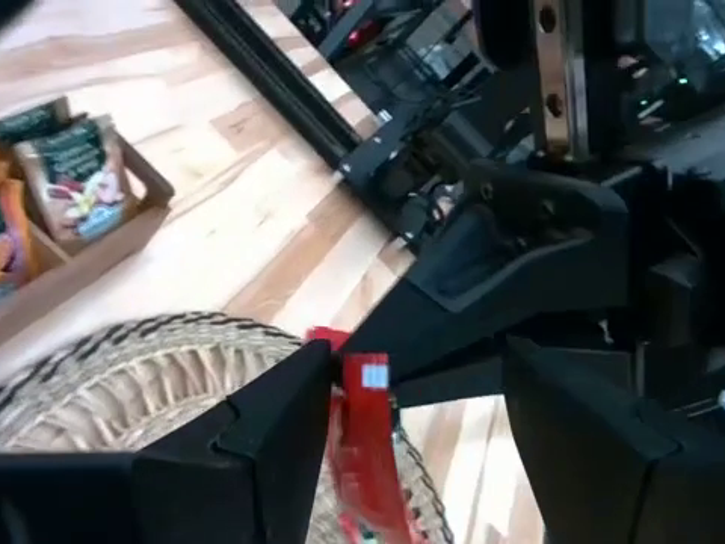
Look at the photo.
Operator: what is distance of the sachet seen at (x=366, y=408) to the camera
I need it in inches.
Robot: 3.9 in
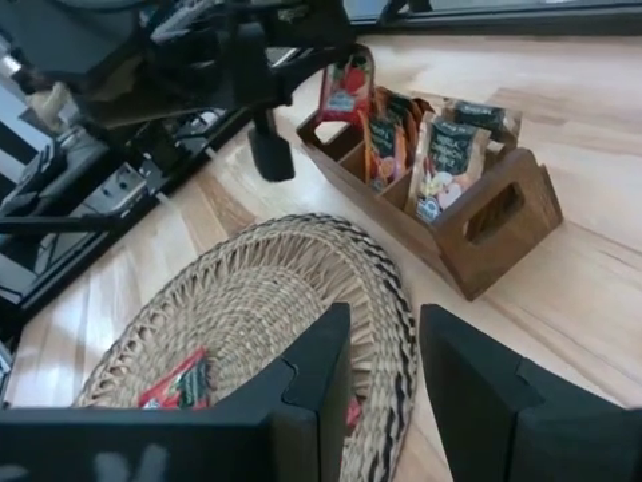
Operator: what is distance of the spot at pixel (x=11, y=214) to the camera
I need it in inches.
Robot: 38.7 in
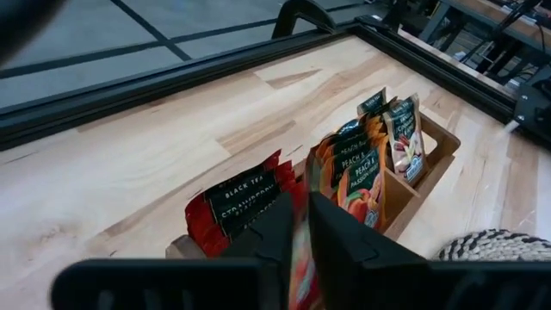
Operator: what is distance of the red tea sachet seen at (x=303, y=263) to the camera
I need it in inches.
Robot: 5.2 in
